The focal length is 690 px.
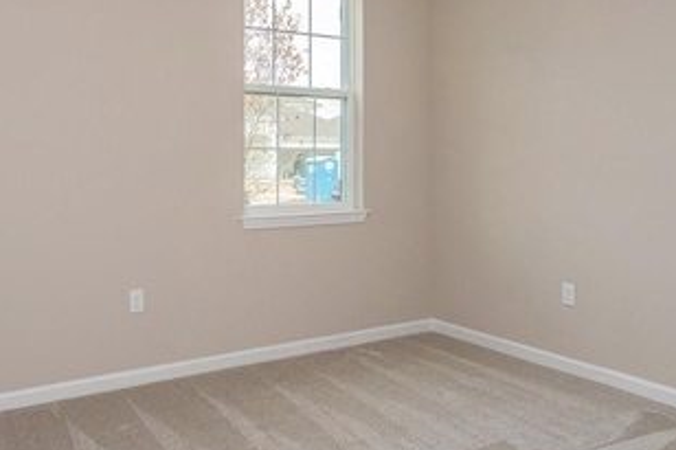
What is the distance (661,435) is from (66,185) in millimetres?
2785

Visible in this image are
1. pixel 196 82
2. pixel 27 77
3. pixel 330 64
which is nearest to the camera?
pixel 27 77

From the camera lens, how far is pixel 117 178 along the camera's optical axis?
3.30 meters

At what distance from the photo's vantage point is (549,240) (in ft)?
12.8

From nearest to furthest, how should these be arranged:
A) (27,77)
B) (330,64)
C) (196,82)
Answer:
(27,77) → (196,82) → (330,64)

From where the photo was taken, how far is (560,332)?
386 cm

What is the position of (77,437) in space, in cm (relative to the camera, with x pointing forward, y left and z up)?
(278, 106, -85)

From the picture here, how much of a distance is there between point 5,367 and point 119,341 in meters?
0.54

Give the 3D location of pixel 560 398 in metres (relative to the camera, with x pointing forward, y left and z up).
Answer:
(3.42, -1.03, -0.80)

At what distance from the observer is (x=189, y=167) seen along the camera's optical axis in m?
3.54

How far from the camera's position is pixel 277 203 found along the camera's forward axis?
400 centimetres

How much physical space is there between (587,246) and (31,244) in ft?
9.06

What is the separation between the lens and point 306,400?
3.29 metres

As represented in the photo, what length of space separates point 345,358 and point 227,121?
1.49 m

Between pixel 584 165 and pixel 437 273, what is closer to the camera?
pixel 584 165

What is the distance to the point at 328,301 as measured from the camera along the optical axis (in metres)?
4.15

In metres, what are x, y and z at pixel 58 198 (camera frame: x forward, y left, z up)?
(3.13, 1.32, 0.13)

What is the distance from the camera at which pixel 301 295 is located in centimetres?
403

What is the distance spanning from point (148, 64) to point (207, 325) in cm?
140

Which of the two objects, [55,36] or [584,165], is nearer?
[55,36]

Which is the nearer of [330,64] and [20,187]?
[20,187]

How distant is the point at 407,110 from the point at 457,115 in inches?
12.5

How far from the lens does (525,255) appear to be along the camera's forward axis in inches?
159
